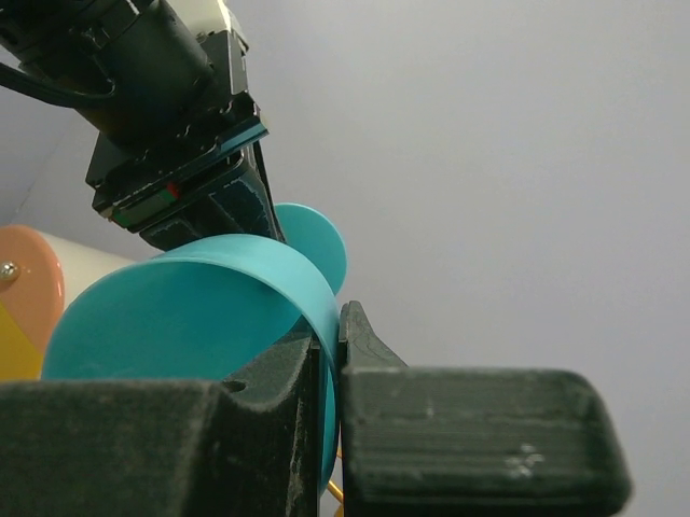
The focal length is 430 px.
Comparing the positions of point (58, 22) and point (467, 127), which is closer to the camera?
point (58, 22)

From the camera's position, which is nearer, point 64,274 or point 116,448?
point 116,448

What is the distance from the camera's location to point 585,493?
3.4cm

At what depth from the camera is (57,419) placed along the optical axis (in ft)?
0.11

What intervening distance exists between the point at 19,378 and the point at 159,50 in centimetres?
44.7

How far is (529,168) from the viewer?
66.8 centimetres

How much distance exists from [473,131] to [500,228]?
160 millimetres

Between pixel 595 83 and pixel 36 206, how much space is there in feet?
2.99

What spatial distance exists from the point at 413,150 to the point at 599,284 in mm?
367

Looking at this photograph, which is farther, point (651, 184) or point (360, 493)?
point (651, 184)

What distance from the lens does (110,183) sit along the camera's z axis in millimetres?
172

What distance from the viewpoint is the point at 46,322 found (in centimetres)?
44.0

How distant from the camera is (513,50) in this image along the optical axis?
26.06 inches

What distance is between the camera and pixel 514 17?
2.166 ft

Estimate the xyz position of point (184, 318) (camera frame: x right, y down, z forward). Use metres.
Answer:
(-0.065, 0.024, 0.163)

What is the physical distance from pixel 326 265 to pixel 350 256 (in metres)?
0.41

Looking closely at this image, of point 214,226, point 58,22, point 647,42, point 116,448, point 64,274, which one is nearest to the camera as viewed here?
point 116,448

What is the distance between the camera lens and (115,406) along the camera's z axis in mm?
33

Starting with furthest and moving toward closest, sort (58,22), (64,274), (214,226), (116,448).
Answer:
(64,274), (214,226), (58,22), (116,448)

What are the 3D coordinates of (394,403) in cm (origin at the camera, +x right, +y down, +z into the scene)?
(0.4, 1.3, 3.7)

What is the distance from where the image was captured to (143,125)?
16.5cm

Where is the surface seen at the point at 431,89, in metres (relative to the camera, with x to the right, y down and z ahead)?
(0.125, -0.263, 0.670)

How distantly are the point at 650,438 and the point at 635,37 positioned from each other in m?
0.64
